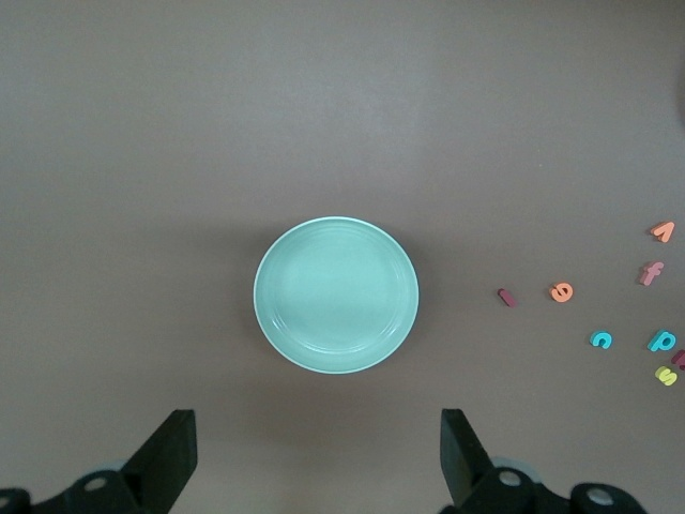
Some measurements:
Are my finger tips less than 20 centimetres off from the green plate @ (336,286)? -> nope
